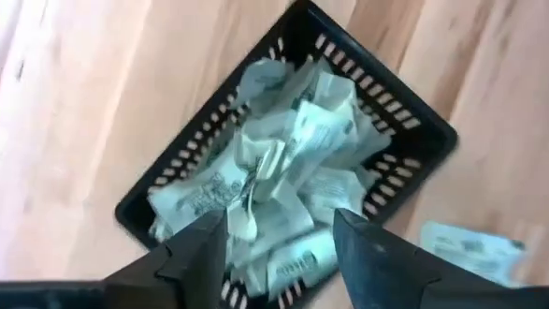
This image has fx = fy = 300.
The black tray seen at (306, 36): still ahead of the fingertips after they advance 0.1m in the direction they face?
Answer:
no
Relative to the claw's center line in the wrist camera, how far up or down is the black tray in m? Positive means down.
Answer:
-0.068
need to line the fingers up with the black tray, which way, left or right?
Answer:
right
